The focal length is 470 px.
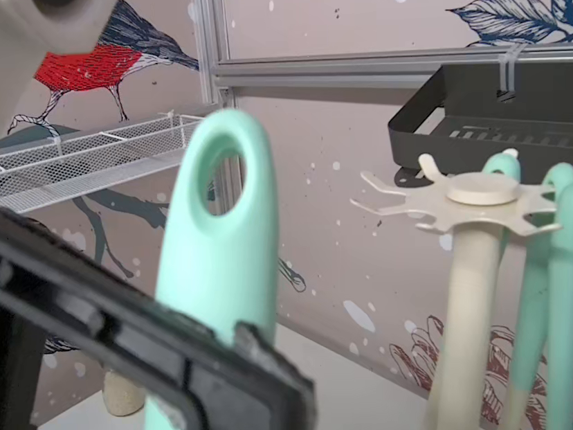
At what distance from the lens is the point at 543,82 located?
0.480 m

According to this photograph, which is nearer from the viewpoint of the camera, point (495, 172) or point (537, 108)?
point (495, 172)

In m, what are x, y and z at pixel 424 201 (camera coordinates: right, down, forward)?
(0.058, -0.005, 0.216)

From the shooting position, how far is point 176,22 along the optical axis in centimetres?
75.7

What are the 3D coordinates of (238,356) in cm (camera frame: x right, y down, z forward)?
(-0.8, 2.0, 7.0)

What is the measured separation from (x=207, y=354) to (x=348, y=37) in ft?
2.120

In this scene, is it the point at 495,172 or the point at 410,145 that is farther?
the point at 410,145

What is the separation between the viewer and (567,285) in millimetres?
190

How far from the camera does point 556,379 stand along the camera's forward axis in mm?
204

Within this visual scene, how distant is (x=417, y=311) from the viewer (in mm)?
712

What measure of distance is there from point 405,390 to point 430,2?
47.4 cm

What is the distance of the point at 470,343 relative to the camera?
8.91 inches

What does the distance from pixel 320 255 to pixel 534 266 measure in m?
0.600

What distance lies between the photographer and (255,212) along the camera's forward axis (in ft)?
0.266

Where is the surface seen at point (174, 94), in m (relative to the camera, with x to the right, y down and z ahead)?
(-0.190, -0.185, 0.776)

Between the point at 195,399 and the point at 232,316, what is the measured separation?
0.016 metres

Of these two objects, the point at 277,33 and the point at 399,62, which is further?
the point at 277,33

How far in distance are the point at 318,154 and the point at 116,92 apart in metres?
0.325

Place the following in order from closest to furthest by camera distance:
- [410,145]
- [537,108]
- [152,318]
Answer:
1. [152,318]
2. [410,145]
3. [537,108]

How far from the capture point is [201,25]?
779 mm

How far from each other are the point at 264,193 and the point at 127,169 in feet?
2.017

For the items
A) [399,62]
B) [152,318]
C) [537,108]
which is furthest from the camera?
[399,62]

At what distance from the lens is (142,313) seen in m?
0.067
